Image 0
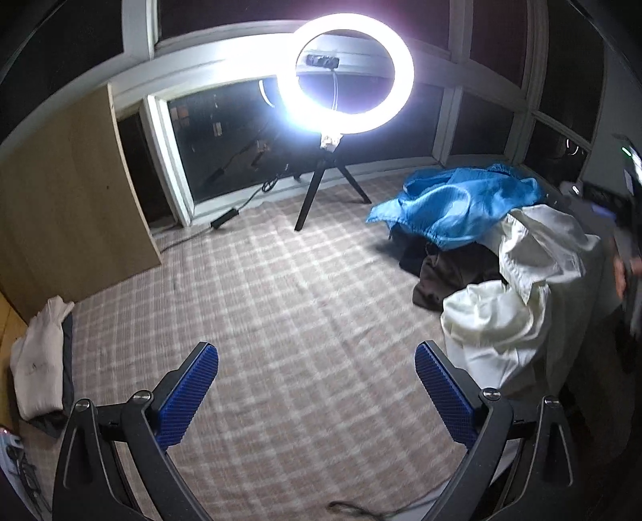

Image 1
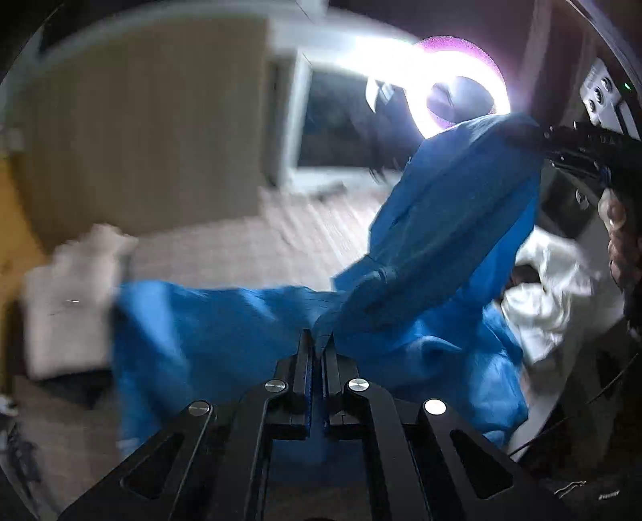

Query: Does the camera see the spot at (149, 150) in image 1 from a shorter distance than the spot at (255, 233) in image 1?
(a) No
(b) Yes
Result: b
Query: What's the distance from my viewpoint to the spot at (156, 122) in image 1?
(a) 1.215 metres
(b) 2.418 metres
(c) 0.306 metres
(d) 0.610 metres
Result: c
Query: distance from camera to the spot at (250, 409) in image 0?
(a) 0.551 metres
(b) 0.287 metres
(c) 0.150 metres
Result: b
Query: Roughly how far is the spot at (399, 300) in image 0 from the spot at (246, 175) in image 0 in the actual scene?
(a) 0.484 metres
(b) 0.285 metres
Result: a
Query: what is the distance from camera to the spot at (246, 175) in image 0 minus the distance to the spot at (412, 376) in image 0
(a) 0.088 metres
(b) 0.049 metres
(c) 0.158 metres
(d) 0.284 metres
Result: d
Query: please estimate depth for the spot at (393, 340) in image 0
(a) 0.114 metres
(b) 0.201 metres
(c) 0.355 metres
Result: c
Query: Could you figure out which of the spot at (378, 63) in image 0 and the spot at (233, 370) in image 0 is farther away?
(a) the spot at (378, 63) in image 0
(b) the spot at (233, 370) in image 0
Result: a
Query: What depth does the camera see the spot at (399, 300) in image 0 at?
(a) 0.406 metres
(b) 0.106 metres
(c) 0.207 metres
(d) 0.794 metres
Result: a
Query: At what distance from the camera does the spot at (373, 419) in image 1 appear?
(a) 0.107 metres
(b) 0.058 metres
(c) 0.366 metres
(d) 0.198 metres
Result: b
